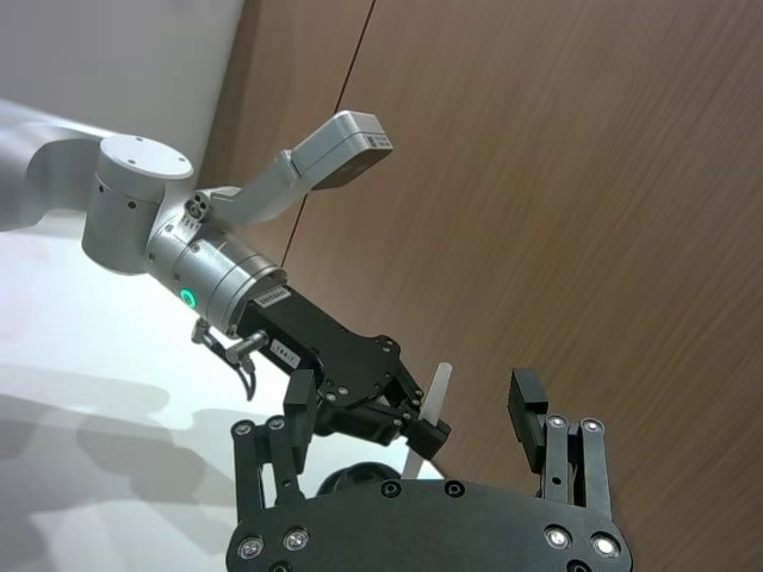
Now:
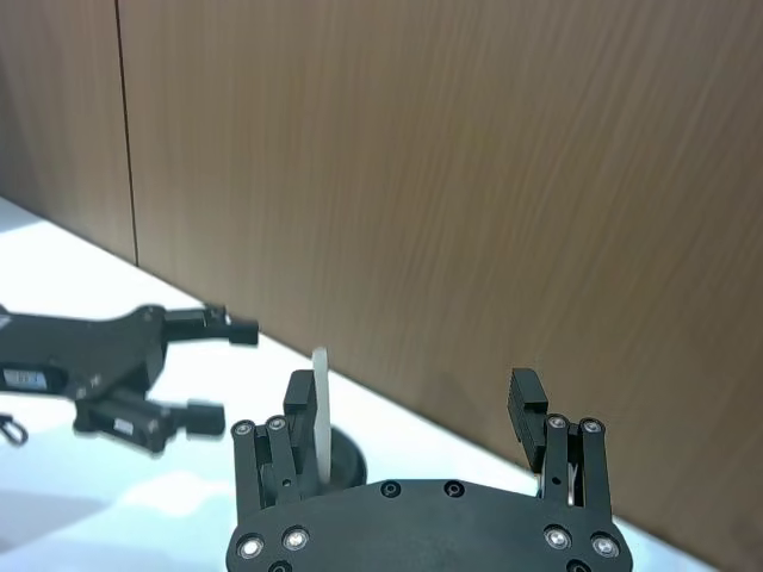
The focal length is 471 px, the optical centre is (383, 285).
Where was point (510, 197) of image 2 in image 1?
[666, 290]
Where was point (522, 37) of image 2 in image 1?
[722, 137]
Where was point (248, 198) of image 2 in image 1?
[397, 230]
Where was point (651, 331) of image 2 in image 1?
out of view
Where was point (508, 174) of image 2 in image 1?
[669, 267]
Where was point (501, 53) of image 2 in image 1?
[693, 148]
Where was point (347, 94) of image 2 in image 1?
[522, 157]
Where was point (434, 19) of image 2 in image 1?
[630, 106]
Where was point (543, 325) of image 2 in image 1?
[667, 435]
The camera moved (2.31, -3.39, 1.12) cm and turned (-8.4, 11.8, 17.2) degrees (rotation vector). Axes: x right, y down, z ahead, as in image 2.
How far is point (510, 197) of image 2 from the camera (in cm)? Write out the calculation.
In image 1: (666, 290)
Lens distortion: small
Corrected for the turn = (666, 290) rotated by (8.4, -11.8, -17.2) degrees = (532, 160)
Shift in y = 160 - 197 = -37 px
Pixels from centre = 160 - 285 = -125 px
Depth = (focal length × move down - pixels from centre × move ahead) / shift = (471 × (-3.39) - (-125) × 1.12) / (-37) = (-1596.69 - (-140)) / (-37) = -1456.69 / (-37) = 39.4 cm
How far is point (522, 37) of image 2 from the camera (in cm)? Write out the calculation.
In image 1: (722, 137)
Lens distortion: small
Corrected for the turn = (722, 137) rotated by (8.4, -11.8, -17.2) degrees = (547, 0)
Shift in y = 0 - 37 = -37 px
Pixels from centre = 0 - 285 = -285 px
Depth = (focal length × move down - pixels from centre × move ahead) / shift = (471 × (-3.39) - (-285) × 1.12) / (-37) = (-1596.69 - (-319.2)) / (-37) = -1277.49 / (-37) = 34.5 cm
